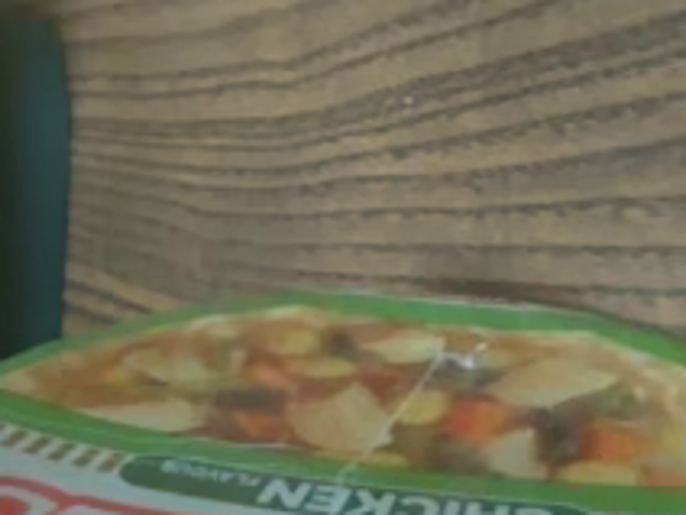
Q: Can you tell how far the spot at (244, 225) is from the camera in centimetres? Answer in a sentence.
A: From the lens, the spot at (244, 225) is about 21.6 centimeters away.
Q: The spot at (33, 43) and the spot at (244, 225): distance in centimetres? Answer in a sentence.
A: The straight-line distance between the spot at (33, 43) and the spot at (244, 225) is 12.2 centimeters.
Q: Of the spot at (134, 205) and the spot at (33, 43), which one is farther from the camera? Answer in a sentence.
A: Comparing the spot at (33, 43) with the spot at (134, 205), the object at greater depth is the spot at (33, 43).
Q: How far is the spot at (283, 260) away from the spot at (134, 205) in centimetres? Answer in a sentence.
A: distance from the spot at (283, 260) to the spot at (134, 205) is roughly 6.9 centimeters
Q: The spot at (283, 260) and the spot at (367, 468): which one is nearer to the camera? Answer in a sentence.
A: Of the two, the spot at (283, 260) and the spot at (367, 468), the one nearest the camera is the spot at (367, 468).
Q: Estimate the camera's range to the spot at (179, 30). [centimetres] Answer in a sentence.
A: Relative to the camera, the spot at (179, 30) sits at a depth of 23.8 centimeters.
